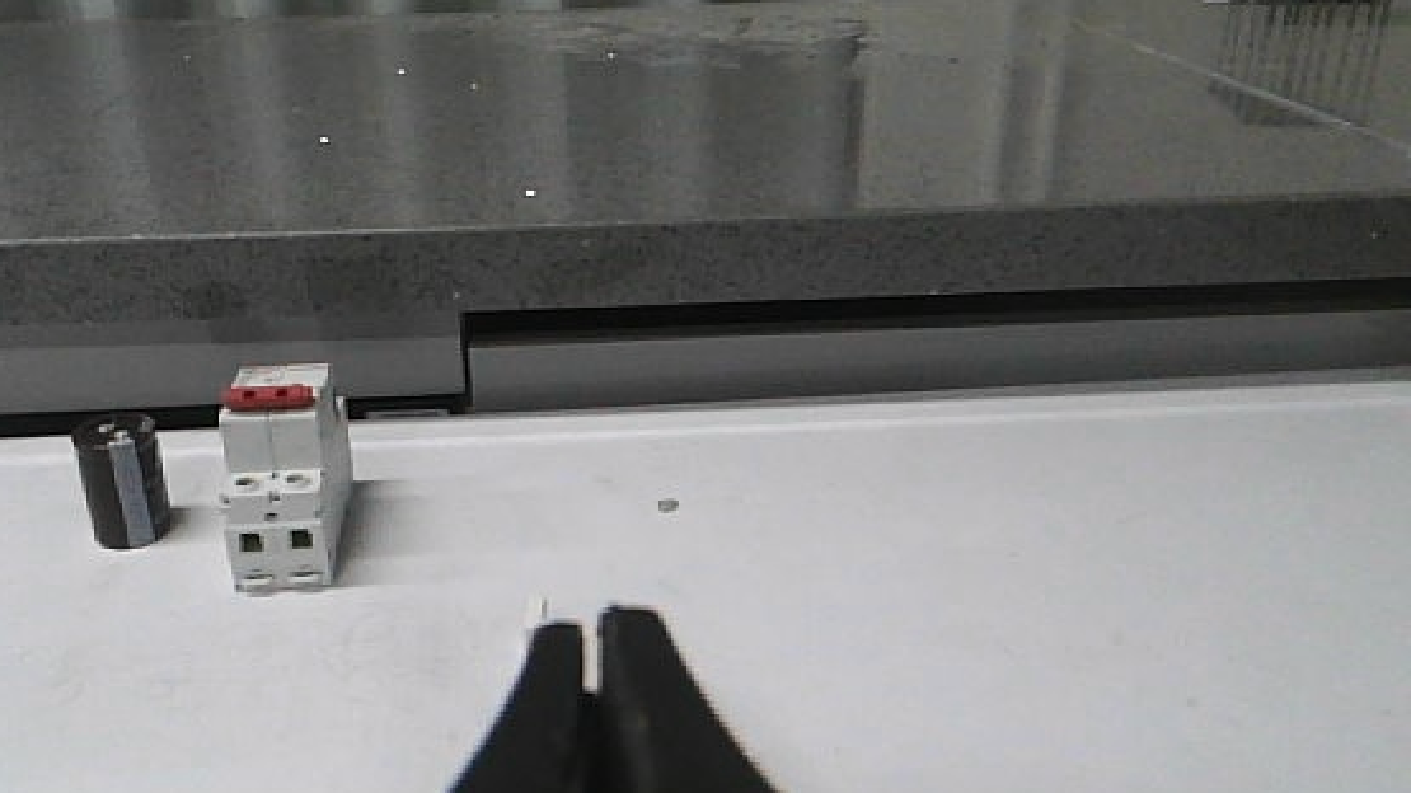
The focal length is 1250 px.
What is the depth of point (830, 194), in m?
0.580
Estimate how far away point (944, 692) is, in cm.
40.4
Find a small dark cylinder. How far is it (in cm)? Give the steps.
Pixel: (120, 463)
Opposite edges: (110, 416), (136, 548)
Apparent span = sqrt((136 - 110)^2 + (548 - 416)^2) = 135 px
Physical span ≈ 5.2 cm
Distance from the camera = focal length * physical span / apparent span = 1250 * 5.2 / 135 = 48.1 cm
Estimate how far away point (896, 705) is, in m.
0.398
